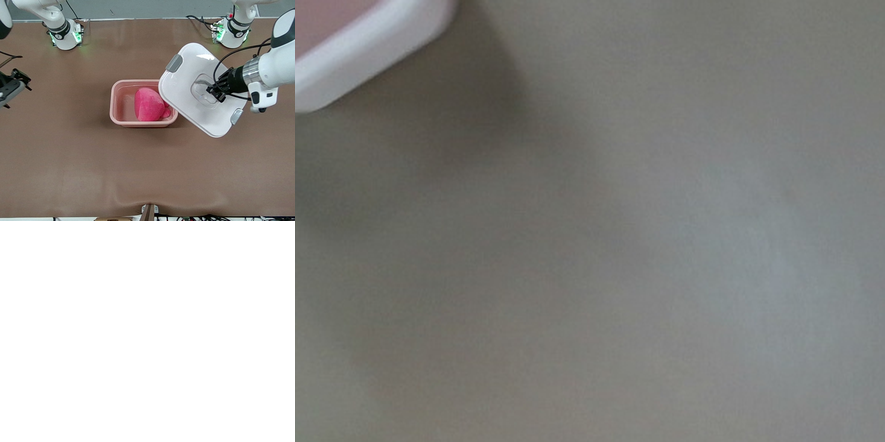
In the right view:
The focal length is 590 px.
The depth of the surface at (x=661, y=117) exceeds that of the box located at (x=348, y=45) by 0.134 m.
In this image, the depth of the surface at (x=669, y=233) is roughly 0.538 m.
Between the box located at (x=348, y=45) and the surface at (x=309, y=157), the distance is 0.201 m.
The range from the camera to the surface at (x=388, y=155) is 0.553 m.
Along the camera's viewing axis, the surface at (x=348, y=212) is 0.562 m out.
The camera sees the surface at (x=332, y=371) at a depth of 0.580 m.
